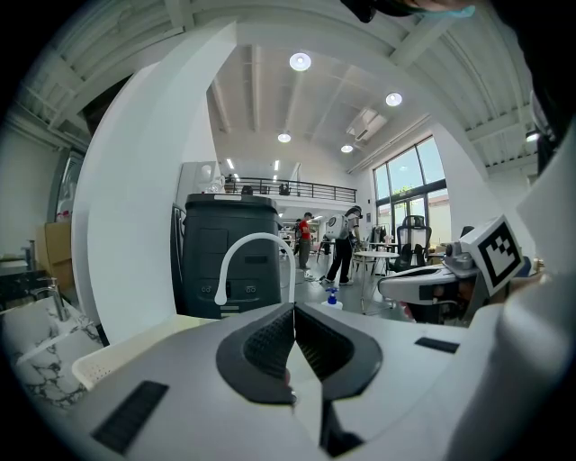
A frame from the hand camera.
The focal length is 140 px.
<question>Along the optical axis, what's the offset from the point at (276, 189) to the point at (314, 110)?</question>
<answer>approximately -2.1 metres</answer>
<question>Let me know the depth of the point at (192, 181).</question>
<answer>approximately 1.6 metres</answer>
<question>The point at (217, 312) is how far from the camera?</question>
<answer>approximately 0.6 metres</answer>
